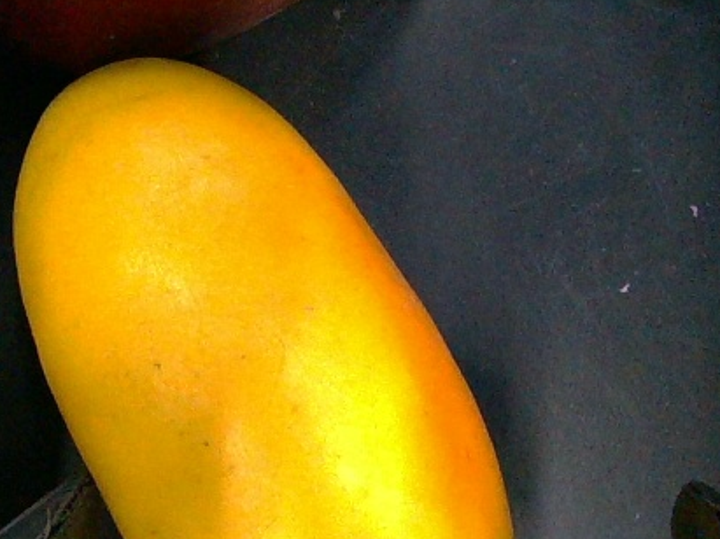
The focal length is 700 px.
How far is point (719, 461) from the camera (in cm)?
16.3
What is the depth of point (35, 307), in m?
0.101
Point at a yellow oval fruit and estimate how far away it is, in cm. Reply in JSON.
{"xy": [265, 399], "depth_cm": 9.1}
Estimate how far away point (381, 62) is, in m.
0.154
